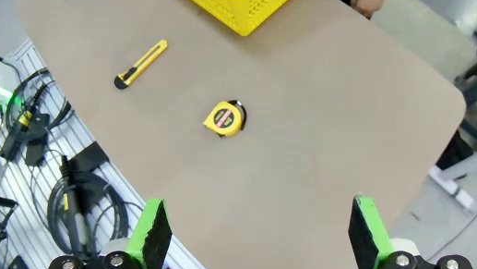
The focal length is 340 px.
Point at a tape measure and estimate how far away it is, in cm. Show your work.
Position in the image: (226, 118)
Edges: (214, 132), (242, 104)
Size in the image = √((242 − 214)² + (132 − 104)²) = 40 px
Actual size ≈ 7.3 cm
Distance from the camera = focal length × actual size ÷ size in the image = 340 × 7.3 ÷ 40 = 62.0 cm
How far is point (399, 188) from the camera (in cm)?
56.1
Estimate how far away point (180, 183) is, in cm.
59.1
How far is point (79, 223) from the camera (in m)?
0.662
